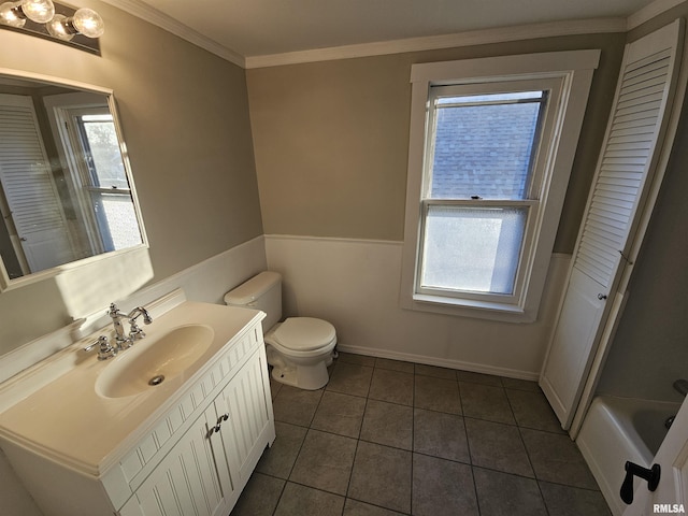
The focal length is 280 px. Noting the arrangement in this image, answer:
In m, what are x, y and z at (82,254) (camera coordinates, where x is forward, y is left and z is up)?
(1.05, 0.97, 0.01)

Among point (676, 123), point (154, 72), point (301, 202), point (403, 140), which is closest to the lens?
point (676, 123)

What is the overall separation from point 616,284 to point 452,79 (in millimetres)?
1312

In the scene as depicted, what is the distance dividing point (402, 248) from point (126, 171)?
1537 millimetres

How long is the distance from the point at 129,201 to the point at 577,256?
2294 mm

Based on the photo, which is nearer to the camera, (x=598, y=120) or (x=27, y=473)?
(x=27, y=473)

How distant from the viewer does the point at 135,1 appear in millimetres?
1147

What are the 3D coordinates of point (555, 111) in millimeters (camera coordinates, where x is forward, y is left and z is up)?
(1523, -1139, 791)

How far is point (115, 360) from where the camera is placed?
1.03 metres

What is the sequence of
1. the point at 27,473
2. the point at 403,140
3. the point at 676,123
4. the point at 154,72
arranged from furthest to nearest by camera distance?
the point at 403,140, the point at 154,72, the point at 676,123, the point at 27,473

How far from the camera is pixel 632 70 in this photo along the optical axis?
1.29 m

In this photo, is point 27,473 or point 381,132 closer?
point 27,473

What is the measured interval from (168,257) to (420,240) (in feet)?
4.95

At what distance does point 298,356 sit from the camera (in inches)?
70.5

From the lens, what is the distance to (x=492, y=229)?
71.8 inches

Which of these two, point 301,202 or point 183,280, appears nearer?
point 183,280

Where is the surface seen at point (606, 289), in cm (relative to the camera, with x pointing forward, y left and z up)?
(135, -125, -15)

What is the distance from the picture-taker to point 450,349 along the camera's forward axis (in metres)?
2.10

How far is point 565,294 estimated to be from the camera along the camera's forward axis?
1712 millimetres

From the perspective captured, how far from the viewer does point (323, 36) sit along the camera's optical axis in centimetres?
150

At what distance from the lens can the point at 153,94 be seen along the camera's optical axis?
127 centimetres

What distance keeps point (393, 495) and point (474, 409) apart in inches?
30.1

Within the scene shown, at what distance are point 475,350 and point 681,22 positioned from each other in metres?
1.87
